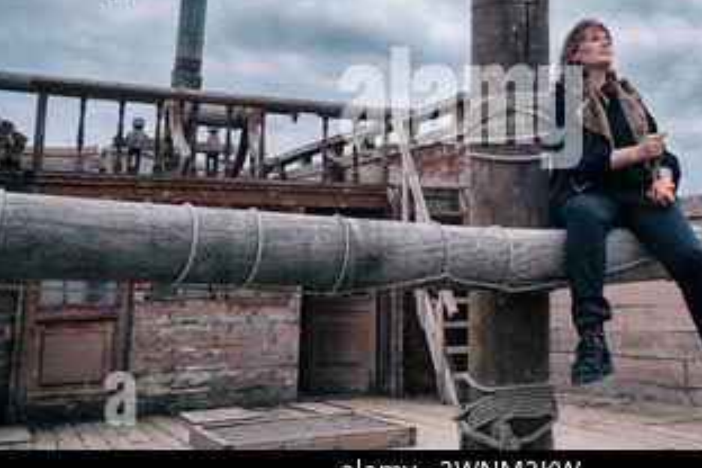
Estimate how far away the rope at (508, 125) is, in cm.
282.2
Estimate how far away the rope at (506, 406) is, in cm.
267.4
